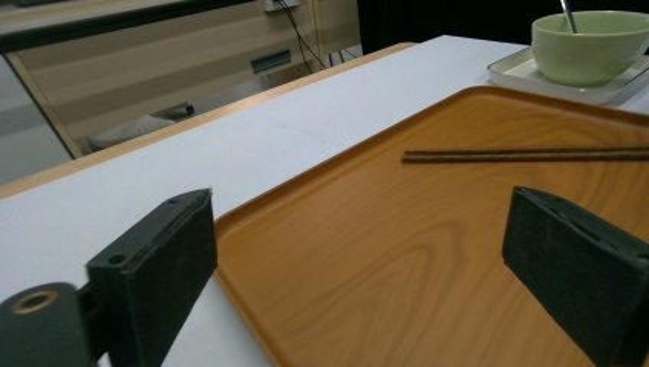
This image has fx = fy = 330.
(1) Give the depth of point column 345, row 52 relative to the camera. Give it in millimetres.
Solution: Estimated at 1754 millimetres.
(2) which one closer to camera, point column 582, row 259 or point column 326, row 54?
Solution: point column 582, row 259
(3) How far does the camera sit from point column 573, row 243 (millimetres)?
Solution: That's 73 millimetres.
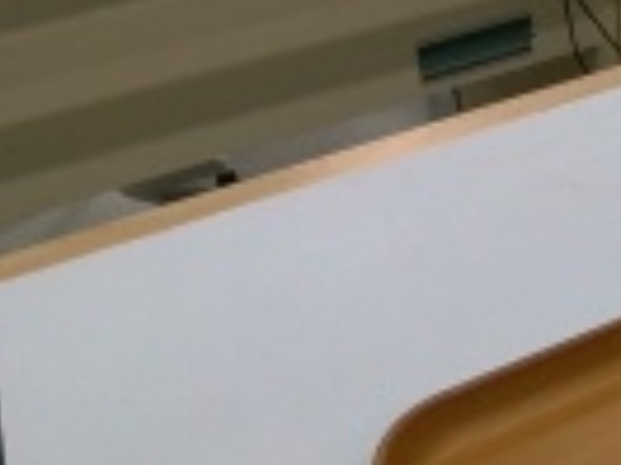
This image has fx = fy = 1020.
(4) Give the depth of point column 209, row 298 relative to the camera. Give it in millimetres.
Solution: Estimated at 382 millimetres.
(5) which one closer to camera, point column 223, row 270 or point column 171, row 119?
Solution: point column 223, row 270
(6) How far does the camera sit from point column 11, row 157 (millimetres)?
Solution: That's 1423 millimetres.
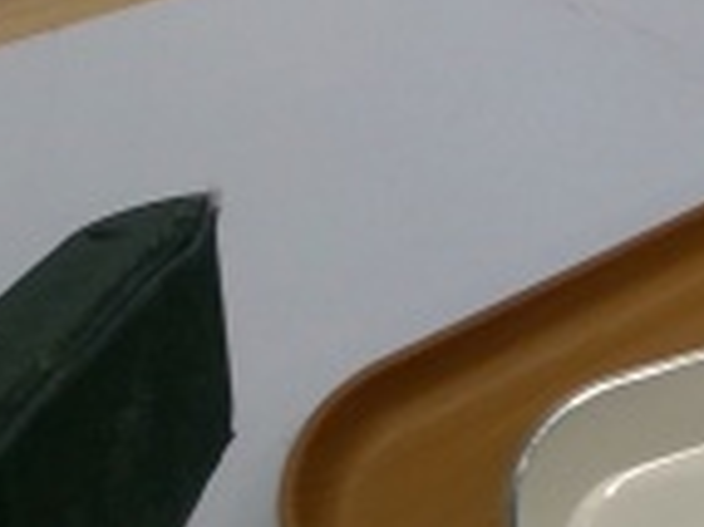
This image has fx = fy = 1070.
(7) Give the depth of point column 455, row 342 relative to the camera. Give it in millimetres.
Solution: Estimated at 224 millimetres.
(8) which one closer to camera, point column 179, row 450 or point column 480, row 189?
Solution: point column 179, row 450
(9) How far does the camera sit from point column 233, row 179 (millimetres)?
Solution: That's 301 millimetres.
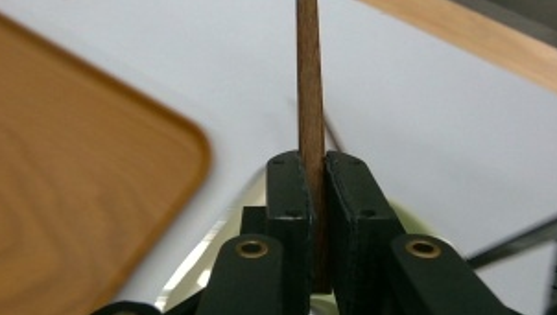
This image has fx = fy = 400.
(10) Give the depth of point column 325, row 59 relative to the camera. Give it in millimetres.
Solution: Estimated at 346 millimetres.
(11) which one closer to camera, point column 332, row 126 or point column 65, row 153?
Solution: point column 65, row 153
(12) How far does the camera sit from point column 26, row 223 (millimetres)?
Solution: That's 241 millimetres.
